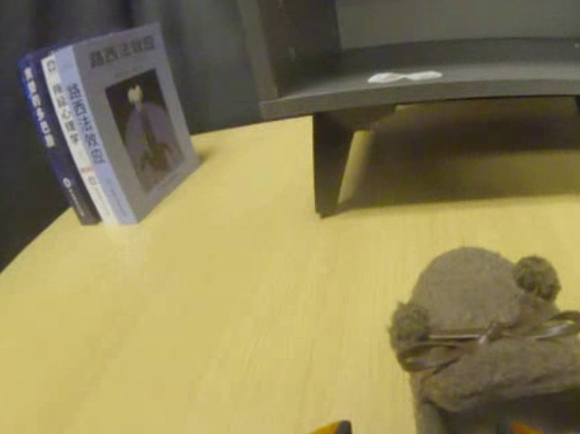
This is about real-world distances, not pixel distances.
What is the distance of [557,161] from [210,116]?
724 mm

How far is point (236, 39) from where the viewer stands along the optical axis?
2.718 ft

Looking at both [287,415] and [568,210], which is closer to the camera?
[287,415]

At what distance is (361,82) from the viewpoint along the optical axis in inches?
13.17

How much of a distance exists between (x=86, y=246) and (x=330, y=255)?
0.329 metres

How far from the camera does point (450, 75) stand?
12.21 inches

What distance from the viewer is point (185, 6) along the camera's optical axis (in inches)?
31.73

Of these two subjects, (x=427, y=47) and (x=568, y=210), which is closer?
(x=568, y=210)

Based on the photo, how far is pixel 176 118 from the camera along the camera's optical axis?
579 mm

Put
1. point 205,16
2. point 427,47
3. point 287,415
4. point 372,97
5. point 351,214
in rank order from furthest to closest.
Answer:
point 205,16
point 427,47
point 351,214
point 372,97
point 287,415

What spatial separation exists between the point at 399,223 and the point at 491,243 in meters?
0.085

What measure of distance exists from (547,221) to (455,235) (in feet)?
0.262

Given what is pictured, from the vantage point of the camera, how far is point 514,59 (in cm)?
34.7

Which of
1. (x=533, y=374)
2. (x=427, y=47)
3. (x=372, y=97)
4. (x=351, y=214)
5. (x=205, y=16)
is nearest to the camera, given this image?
(x=533, y=374)

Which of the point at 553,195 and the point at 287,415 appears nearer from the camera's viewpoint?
the point at 287,415

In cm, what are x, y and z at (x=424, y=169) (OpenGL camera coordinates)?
(13.6, 5.7, -43.9)

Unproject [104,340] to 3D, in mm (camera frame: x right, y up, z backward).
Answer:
(-167, -111, -343)

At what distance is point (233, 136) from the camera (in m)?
0.708

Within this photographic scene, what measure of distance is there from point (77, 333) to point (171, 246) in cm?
14.1

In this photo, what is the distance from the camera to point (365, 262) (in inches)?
13.17

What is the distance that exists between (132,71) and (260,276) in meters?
0.335

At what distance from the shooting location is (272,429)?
8.99 inches

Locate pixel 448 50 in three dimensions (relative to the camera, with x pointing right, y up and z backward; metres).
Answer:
(0.160, 0.217, -0.435)
